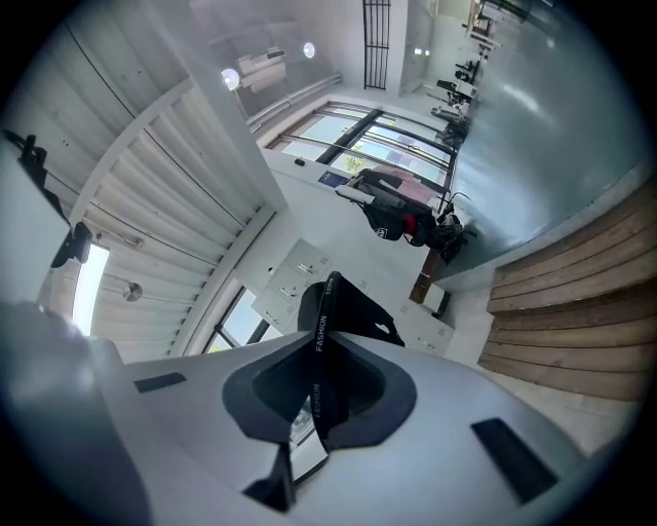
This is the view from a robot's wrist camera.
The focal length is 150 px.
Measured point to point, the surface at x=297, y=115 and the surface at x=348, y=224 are 15 ft apart.
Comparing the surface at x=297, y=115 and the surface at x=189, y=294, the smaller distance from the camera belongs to the surface at x=189, y=294.
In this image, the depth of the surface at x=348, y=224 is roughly 7 ft.
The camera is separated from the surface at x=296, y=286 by 5 ft.
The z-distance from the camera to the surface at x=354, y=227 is 7 ft.
